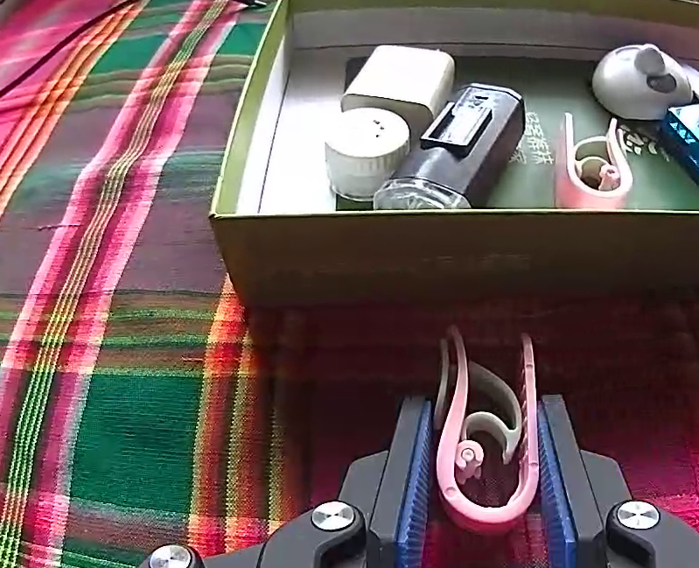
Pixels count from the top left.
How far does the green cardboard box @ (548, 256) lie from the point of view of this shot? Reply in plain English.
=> Roughly 13.1 centimetres from the viewpoint.
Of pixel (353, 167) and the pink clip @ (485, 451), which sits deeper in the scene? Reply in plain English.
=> pixel (353, 167)
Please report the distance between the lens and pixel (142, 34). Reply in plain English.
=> It's 26.8 centimetres away.
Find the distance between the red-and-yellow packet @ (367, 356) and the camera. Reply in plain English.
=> I don't see the red-and-yellow packet anywhere in the frame.
